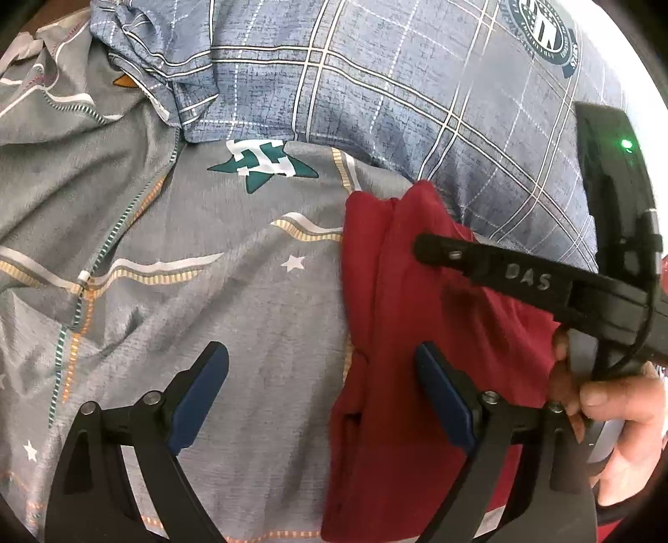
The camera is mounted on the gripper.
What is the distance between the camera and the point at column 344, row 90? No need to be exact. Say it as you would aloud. eight inches
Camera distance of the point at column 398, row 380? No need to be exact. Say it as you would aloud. four inches
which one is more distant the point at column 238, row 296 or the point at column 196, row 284 the point at column 238, row 296
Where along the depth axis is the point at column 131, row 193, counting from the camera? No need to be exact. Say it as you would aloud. six inches
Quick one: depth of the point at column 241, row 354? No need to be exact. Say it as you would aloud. five inches
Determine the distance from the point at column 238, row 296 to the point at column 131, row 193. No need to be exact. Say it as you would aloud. five inches
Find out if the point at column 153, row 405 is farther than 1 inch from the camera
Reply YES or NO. YES
